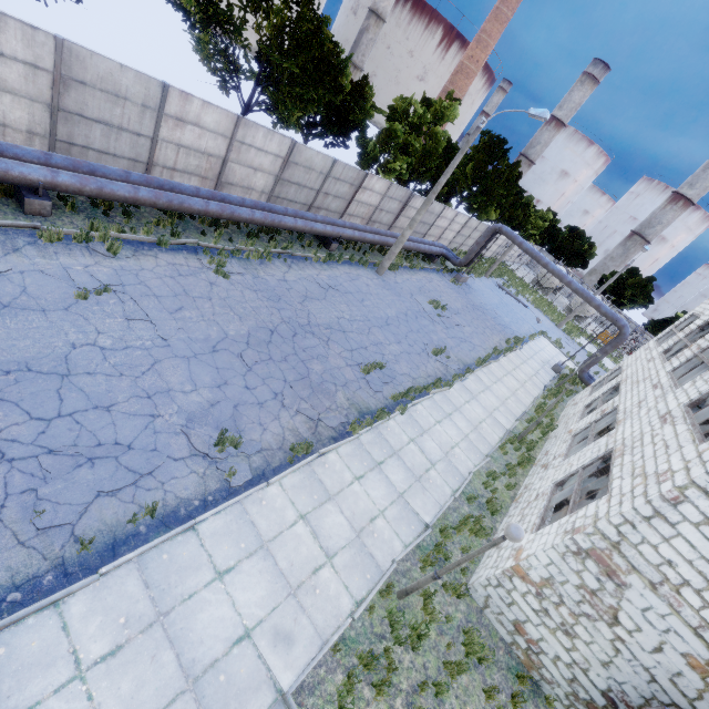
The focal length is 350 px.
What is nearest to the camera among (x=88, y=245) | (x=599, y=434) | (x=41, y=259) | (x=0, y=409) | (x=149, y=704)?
(x=149, y=704)

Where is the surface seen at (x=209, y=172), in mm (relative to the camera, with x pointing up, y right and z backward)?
(7807, -6194, -15188)

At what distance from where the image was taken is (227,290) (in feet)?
39.7

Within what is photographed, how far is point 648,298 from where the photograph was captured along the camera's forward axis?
5734 cm

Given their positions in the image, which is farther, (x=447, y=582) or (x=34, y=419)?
(x=447, y=582)

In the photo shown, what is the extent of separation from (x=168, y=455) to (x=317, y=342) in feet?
21.4

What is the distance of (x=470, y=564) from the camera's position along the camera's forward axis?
9352 millimetres

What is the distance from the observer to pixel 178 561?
19.9ft

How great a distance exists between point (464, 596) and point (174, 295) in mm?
11100

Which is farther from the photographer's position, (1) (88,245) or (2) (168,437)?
(1) (88,245)

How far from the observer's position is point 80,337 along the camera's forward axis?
800 cm

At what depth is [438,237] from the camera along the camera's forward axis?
1325 inches

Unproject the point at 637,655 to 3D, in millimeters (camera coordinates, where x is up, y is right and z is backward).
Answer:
(-5687, 5352, -6703)

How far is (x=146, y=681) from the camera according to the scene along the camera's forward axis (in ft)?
16.1

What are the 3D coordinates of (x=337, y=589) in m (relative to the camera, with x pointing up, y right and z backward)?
(-4.72, -0.34, -7.11)

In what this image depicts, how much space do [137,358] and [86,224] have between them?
17.2 ft

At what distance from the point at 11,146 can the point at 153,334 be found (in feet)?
20.6

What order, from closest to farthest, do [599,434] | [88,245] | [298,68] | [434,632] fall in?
[434,632] < [88,245] < [298,68] < [599,434]

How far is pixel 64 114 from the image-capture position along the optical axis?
36.0 feet

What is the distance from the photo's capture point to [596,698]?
7.27m

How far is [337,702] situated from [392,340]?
12118 mm

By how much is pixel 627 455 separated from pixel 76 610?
11154mm

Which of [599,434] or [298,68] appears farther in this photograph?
[599,434]
